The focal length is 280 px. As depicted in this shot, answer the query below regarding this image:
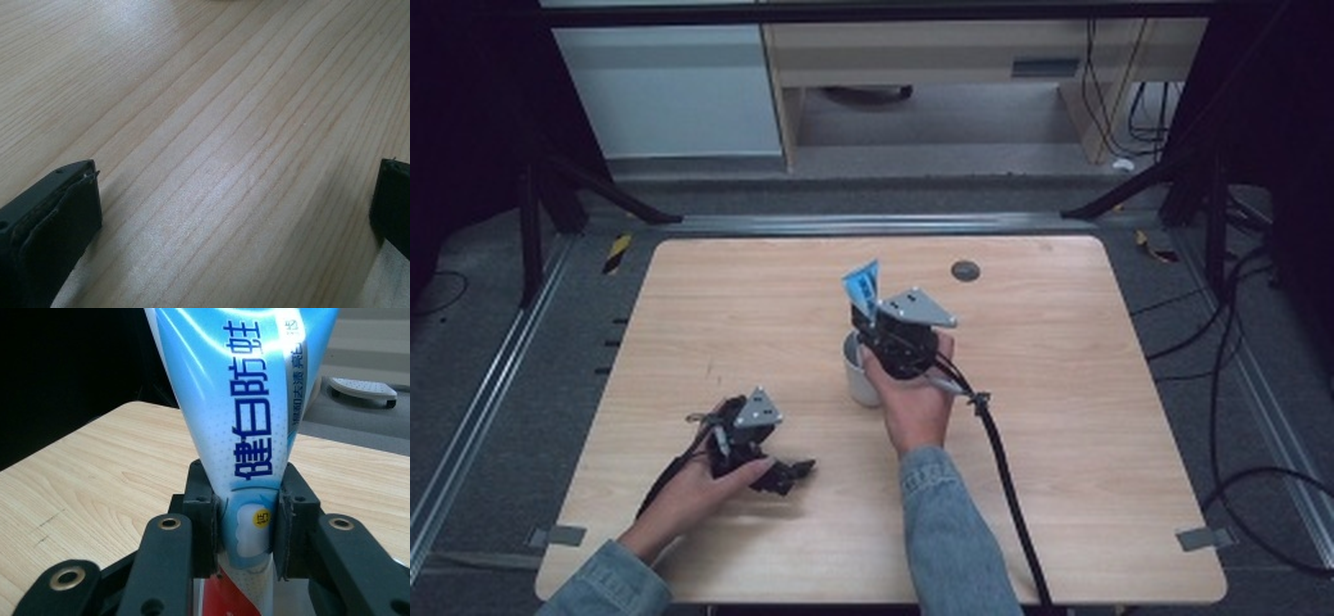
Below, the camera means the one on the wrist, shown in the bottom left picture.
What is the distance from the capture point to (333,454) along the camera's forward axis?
0.351m

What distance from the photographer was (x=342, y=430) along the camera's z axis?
150.6cm

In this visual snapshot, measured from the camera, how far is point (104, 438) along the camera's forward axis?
1.459 ft

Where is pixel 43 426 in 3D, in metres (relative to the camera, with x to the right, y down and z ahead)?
(-0.793, -0.173, 1.391)

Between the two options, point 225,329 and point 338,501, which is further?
point 338,501

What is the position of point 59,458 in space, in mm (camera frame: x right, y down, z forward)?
(-209, -5, 408)

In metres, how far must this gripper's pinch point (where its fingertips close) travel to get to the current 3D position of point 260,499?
0.031

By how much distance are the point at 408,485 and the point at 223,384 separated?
31.4 centimetres

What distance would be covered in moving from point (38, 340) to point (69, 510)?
121.2cm

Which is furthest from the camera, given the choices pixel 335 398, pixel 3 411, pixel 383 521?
pixel 335 398

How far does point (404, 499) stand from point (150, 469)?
291 mm

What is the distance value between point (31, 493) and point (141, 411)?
0.231 metres

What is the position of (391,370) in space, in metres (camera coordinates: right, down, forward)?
(0.806, -0.396, 1.162)

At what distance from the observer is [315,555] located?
0.072 meters

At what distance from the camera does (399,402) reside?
1.698m

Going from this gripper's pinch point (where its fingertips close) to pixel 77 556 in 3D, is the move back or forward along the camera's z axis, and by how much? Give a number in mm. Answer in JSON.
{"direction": "forward", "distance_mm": 151}

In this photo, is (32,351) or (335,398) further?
(335,398)

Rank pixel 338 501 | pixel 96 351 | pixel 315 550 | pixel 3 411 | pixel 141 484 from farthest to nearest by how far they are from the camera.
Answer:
pixel 96 351 → pixel 3 411 → pixel 141 484 → pixel 338 501 → pixel 315 550

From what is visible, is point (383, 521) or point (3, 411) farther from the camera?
point (3, 411)

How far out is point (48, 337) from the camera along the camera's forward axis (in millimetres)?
1248

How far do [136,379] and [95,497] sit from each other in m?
1.373

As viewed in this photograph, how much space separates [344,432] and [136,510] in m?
1.456

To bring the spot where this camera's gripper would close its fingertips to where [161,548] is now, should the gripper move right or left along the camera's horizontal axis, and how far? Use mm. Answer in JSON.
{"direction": "left", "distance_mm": 23}

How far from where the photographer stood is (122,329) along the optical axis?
147.2cm

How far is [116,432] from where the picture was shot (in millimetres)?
454

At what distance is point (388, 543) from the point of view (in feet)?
0.785

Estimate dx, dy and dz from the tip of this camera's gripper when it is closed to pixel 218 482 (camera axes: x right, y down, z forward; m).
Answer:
(-0.009, -0.001, -0.031)
